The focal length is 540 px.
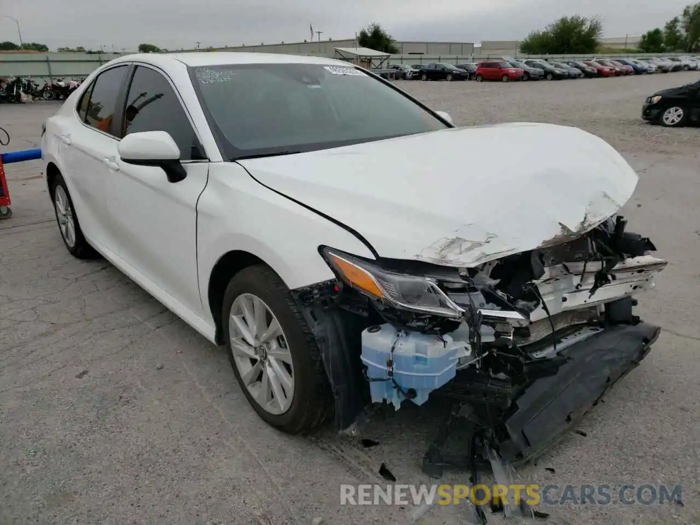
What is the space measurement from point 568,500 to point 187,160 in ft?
7.76

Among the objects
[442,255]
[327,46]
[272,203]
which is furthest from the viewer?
[327,46]

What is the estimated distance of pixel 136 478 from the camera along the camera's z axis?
2309 millimetres

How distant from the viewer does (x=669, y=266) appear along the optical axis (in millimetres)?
4531

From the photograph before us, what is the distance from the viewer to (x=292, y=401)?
7.75 ft

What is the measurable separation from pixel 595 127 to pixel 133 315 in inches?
512

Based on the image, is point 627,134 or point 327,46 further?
point 327,46

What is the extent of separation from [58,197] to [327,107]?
3.06m

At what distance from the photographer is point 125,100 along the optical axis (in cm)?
365

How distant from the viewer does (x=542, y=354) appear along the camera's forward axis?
232 centimetres

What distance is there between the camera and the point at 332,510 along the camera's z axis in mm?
2125

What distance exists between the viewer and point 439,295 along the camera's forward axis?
6.41 feet

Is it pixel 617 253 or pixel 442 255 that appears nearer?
pixel 442 255

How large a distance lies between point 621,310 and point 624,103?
67.4ft

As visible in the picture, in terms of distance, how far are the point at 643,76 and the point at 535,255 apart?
48.5 metres

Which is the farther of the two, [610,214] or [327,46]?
[327,46]

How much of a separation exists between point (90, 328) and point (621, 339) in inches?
129

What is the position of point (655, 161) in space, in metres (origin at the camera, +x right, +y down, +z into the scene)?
(5.16, -1.71, 9.11)

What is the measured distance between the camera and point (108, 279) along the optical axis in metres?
4.49

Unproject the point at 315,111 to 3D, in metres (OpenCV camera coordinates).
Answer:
(-0.20, -0.89, 3.19)

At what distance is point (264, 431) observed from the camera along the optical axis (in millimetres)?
2586

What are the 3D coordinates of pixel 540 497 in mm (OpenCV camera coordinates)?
(765, 942, 2162)

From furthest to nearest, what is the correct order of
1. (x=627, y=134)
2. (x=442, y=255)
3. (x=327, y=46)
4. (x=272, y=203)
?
(x=327, y=46)
(x=627, y=134)
(x=272, y=203)
(x=442, y=255)
